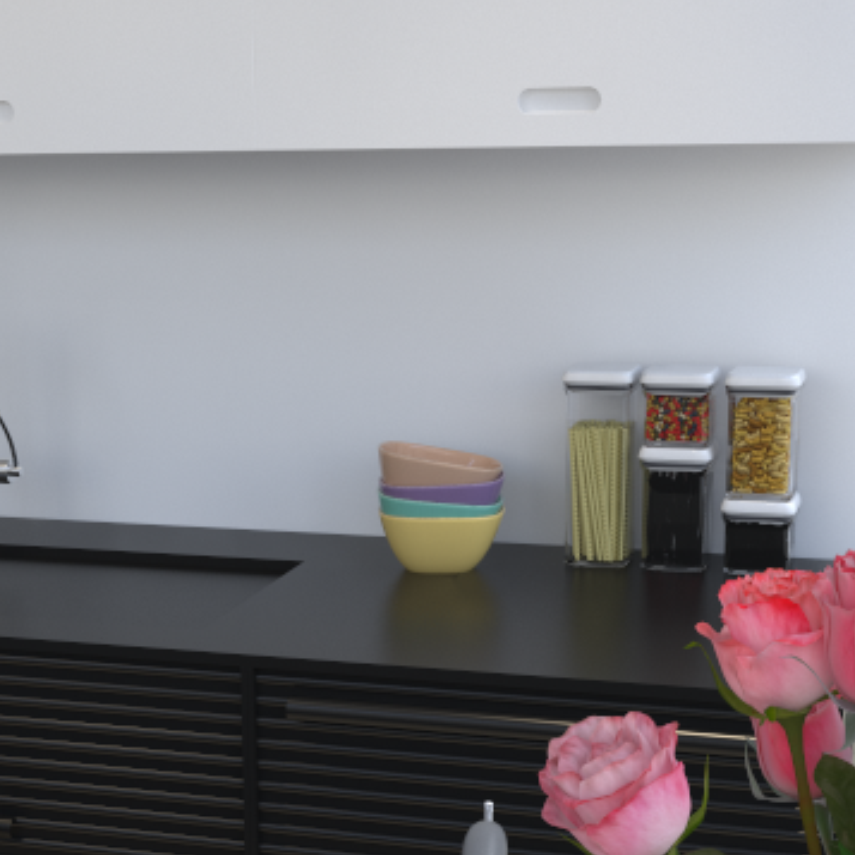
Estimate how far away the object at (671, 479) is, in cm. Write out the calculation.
Edges: (570, 476), (796, 476)
Actual size ≈ 35.6 cm
Size in pixels = 796 − 570 = 226 px
Focal length ≈ 2120 px
Depth = focal length × actual size / size in pixels = 2120 × 35.6 / 226 = 333.9 cm
